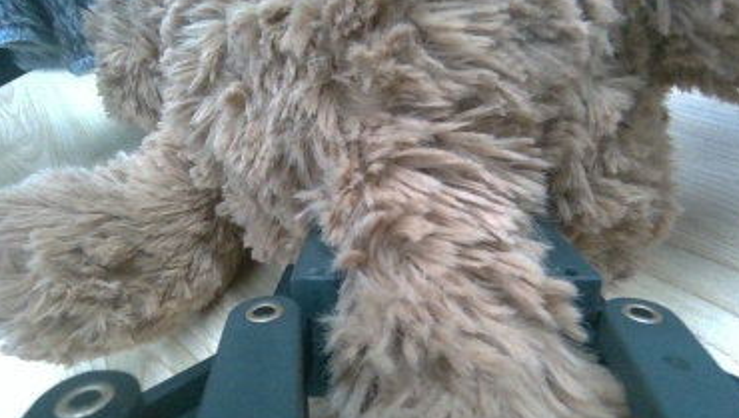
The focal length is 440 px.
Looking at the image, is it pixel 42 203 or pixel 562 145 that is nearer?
pixel 562 145

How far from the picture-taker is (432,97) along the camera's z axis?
7.6 centimetres

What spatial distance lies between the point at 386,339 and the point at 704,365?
0.147 feet

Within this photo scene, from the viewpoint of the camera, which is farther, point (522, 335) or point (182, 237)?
point (182, 237)

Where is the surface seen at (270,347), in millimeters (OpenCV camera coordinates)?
(-15, 20, 65)

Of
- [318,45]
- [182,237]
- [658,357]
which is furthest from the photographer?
[182,237]

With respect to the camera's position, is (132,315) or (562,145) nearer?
(562,145)

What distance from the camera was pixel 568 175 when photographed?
0.285 feet

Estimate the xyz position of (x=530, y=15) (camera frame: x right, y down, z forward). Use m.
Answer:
(0.028, -0.034, 0.075)

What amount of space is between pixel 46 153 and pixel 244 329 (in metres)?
0.32

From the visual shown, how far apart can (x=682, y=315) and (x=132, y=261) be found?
0.491ft

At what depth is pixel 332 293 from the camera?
0.08 m

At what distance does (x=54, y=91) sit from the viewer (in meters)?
0.40

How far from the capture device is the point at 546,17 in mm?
76

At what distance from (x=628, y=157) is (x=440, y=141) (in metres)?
0.04

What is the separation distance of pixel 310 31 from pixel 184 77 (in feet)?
0.12

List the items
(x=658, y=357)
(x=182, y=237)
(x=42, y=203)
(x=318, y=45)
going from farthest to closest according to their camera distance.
1. (x=182, y=237)
2. (x=42, y=203)
3. (x=318, y=45)
4. (x=658, y=357)

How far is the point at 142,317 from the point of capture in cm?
12.2

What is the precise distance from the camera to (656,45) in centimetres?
9.1

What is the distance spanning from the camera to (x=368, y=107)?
8.0cm

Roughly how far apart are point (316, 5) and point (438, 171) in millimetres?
37

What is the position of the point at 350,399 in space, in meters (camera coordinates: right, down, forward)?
(-0.003, 0.029, 0.066)

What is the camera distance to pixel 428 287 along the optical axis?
68mm
